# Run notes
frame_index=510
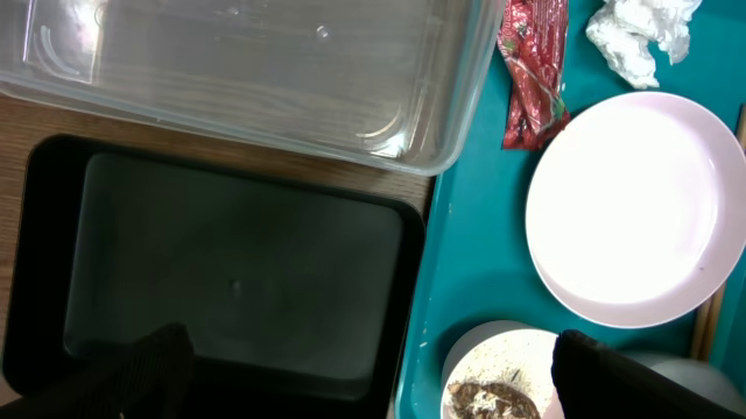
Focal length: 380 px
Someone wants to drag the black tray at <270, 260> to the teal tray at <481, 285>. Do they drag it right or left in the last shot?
right
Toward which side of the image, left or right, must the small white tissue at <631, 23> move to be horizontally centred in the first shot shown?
left
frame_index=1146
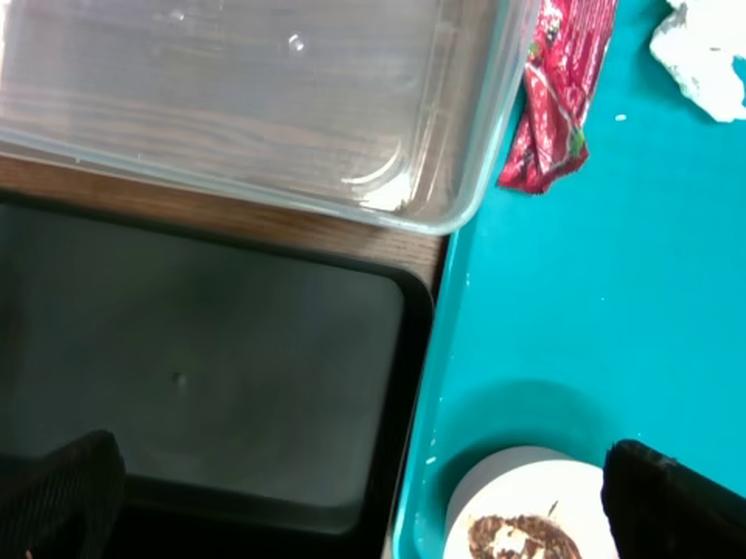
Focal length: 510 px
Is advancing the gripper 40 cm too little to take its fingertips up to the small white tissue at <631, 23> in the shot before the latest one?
No
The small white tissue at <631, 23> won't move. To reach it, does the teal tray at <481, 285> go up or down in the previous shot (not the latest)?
up
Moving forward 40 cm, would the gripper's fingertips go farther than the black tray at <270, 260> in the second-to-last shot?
Yes
